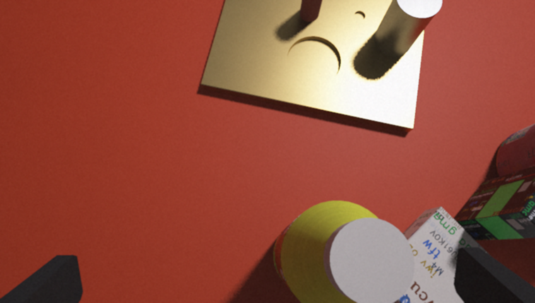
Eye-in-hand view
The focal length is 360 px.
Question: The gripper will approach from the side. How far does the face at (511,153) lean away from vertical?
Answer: 0°

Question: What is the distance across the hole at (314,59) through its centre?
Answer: 5 centimetres

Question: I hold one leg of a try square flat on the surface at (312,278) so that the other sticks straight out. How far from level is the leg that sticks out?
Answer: 24°

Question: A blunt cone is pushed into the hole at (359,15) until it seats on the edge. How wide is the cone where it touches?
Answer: 1 centimetre

